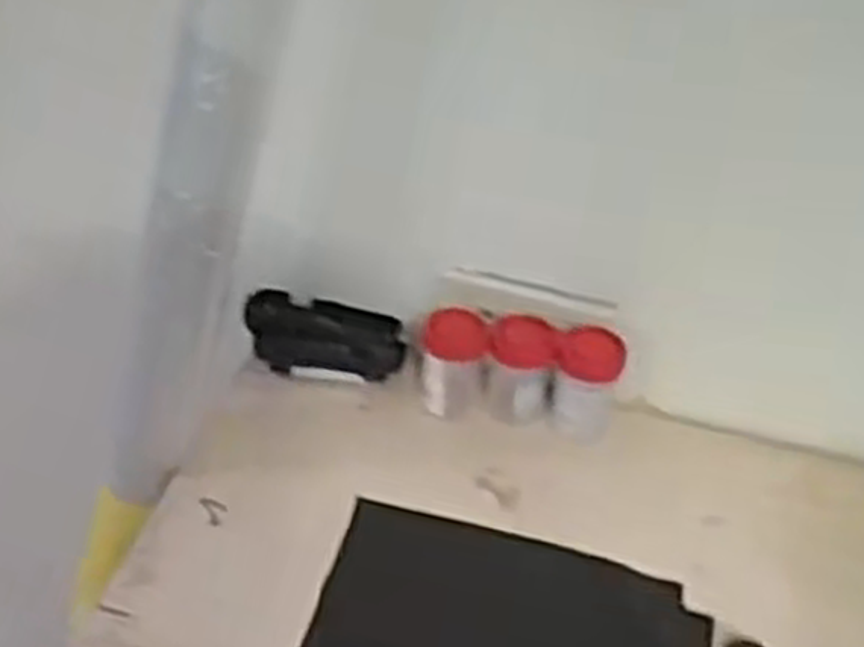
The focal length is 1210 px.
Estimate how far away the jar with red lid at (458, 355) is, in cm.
81.0
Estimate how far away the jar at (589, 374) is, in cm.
80.0
